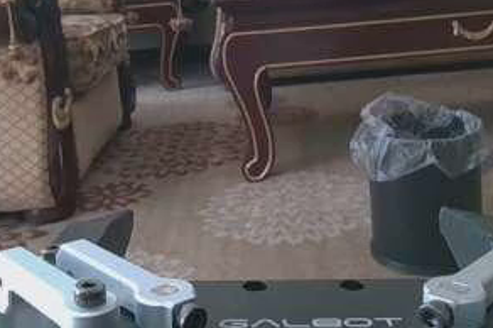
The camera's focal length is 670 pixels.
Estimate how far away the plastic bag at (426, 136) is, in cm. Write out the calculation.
True size: about 23.9 cm
Edges: (353, 136), (482, 136)
Size in pixels = 482 - 353 = 129 px
Depth = focal length * true size / size in pixels = 670 * 23.9 / 129 = 124.1 cm
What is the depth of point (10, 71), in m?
1.387
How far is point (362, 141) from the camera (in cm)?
129.5
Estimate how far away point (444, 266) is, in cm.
116.7
